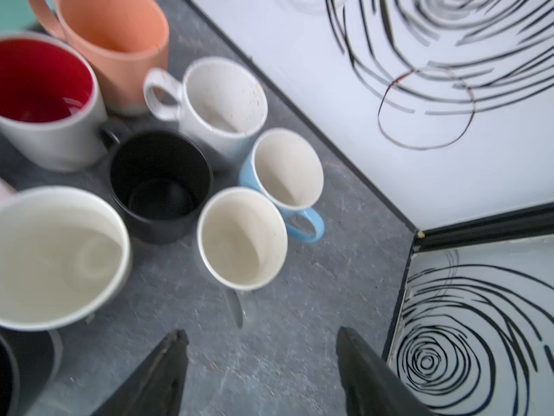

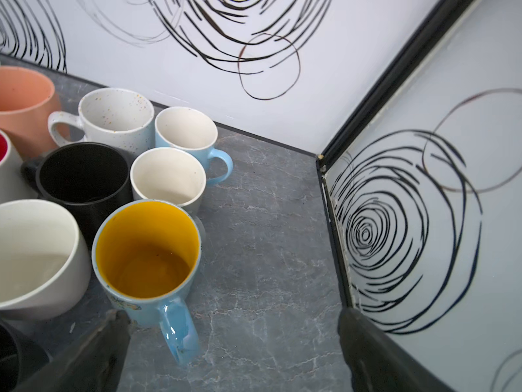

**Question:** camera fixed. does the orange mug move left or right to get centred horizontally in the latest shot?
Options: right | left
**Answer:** right

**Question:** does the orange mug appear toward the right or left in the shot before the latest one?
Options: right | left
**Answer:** left

